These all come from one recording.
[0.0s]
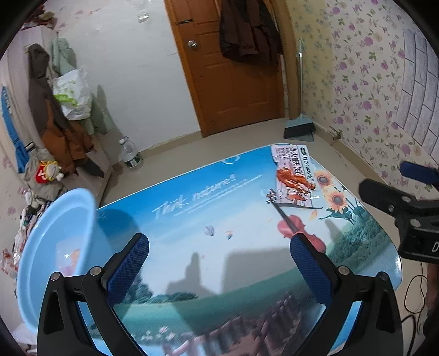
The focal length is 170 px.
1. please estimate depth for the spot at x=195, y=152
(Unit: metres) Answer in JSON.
{"value_m": 1.44}
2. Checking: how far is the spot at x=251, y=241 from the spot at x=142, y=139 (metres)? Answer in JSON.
{"value_m": 1.54}
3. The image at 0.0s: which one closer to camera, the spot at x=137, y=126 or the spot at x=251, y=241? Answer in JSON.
{"value": "spot at x=251, y=241"}
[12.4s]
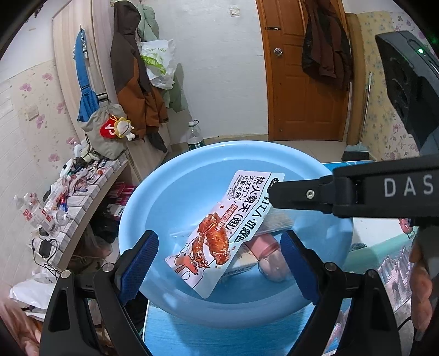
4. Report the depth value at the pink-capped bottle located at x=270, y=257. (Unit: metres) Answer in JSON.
{"value_m": 0.17}
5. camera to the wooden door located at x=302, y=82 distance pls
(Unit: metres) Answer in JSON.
{"value_m": 1.17}
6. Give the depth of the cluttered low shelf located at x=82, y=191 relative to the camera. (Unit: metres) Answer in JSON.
{"value_m": 0.64}
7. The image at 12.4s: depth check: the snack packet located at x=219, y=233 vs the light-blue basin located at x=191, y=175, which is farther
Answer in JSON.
{"value": "light-blue basin"}
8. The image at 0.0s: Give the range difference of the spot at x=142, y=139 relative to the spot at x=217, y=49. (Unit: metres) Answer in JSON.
{"value_m": 0.38}
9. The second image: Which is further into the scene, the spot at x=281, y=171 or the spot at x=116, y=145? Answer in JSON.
{"value": "spot at x=116, y=145"}
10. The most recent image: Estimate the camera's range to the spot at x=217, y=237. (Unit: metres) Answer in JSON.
{"value_m": 0.16}
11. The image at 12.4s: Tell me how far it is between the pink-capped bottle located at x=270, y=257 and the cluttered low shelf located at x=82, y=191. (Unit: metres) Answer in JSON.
{"value_m": 0.87}
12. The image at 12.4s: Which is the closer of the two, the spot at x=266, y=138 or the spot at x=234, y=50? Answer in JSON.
{"value": "spot at x=234, y=50"}
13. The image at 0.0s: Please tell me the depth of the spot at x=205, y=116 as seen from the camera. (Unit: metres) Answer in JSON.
{"value_m": 1.45}
